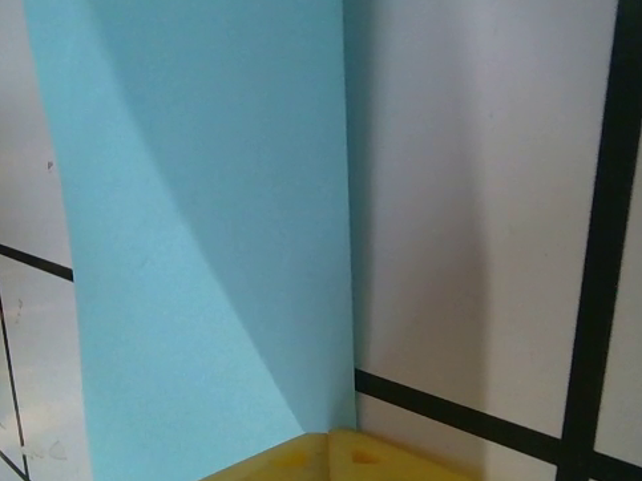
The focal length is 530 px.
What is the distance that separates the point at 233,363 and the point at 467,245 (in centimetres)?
5.7

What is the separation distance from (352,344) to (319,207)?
23 millimetres

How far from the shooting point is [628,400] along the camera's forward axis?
0.199 feet

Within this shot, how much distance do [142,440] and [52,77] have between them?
0.10 metres

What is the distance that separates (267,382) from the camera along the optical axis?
0.10 metres

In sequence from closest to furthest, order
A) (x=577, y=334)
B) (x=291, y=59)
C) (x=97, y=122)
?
(x=577, y=334) → (x=291, y=59) → (x=97, y=122)

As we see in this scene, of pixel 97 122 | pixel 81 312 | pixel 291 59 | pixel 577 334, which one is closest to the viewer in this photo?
pixel 577 334

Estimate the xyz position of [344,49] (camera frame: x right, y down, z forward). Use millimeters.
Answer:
(4, -28, 79)

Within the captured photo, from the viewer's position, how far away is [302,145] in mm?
86

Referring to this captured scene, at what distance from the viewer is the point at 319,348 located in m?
0.09

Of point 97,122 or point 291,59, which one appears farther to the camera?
point 97,122

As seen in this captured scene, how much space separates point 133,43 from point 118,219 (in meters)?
0.04

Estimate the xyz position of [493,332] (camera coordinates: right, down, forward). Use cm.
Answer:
(2.3, 1.2, 7.0)

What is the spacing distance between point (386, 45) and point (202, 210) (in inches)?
1.93

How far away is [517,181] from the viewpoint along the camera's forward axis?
0.215 feet

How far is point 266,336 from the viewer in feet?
0.32

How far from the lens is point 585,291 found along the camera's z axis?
2.45 inches

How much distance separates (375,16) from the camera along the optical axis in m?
0.07

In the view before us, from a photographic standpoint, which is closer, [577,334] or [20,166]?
[577,334]

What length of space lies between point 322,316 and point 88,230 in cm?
8.0

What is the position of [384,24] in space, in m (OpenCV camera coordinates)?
(0.009, -0.030, 0.074)

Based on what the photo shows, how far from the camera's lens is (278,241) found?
0.304 feet

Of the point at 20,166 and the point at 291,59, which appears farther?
the point at 20,166
